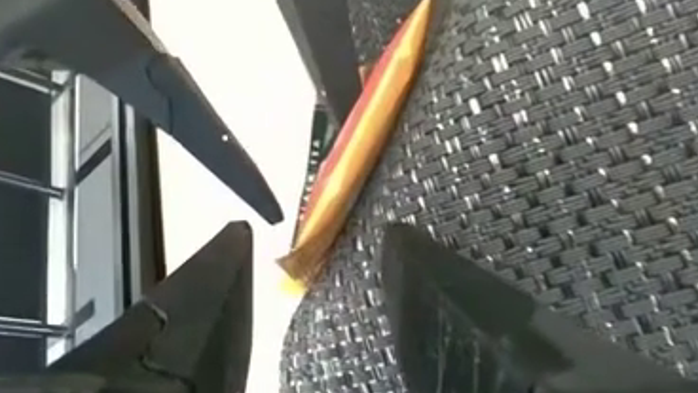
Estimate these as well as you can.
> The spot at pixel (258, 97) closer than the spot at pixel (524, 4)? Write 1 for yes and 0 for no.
0
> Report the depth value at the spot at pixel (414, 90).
Around 5.9 in
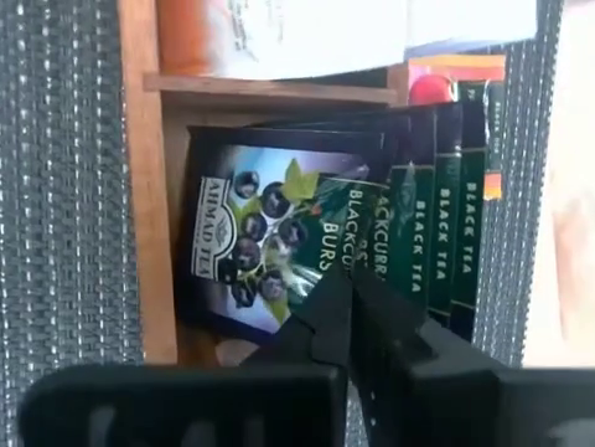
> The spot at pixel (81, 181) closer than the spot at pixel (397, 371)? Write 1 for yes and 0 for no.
0
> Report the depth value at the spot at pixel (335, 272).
Around 3.8 in
